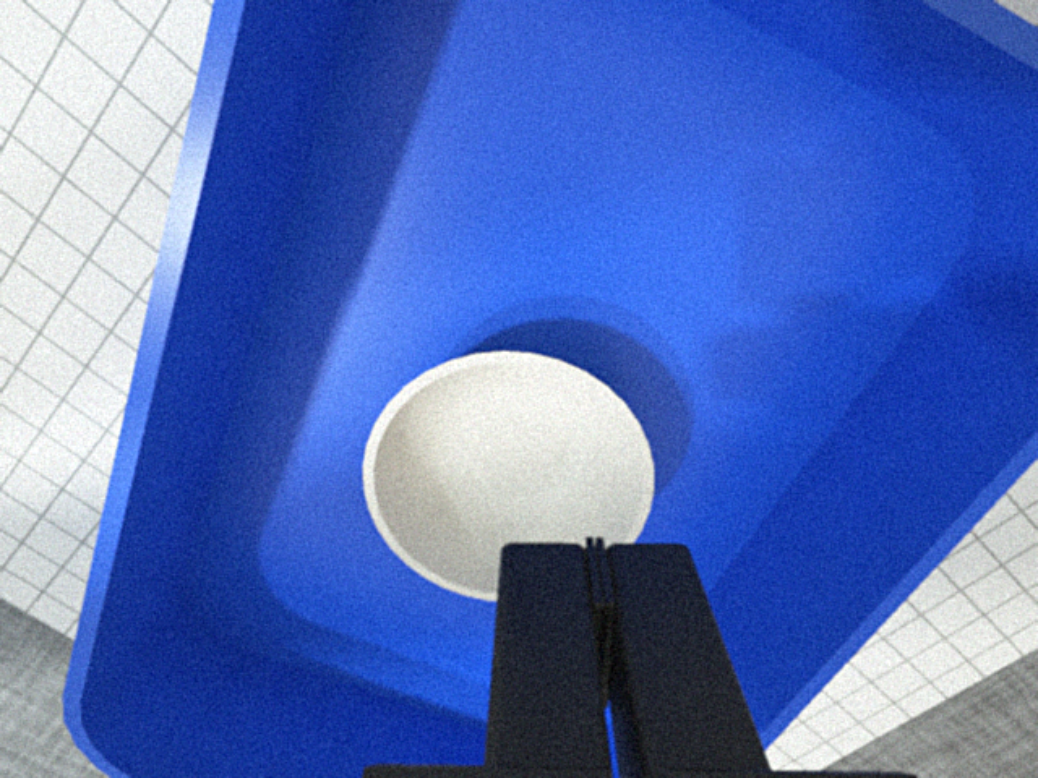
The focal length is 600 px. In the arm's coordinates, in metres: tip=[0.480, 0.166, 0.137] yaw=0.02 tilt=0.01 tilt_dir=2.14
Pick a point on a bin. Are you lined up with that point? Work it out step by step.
Bin: at (609, 235)
Spot straight below the gripper: (567, 388)
Error right in the picture ~ 0.012 m
Error up in the picture ~ 0.044 m
Picture right, in the arm's axes = (cos(yaw), sin(yaw)) = (cos(0.02), sin(0.02)) = (1.000, 0.020)
Picture up, in the arm's axes = (-sin(yaw), cos(yaw)) = (-0.020, 1.000)
Move = error right * picture right + error up * picture up = 0.012 * (1.000, 0.020) + 0.044 * (-0.020, 1.000) = (0.011, 0.044) m
New position = tip + move = (0.480, 0.166) + (0.011, 0.044) = (0.491, 0.210) m
Distance to move = sqrt(0.011**2 + 0.044**2) = 0.045 m
Lined up (within 0.02 m)? 0.045 >= 0.02, so no
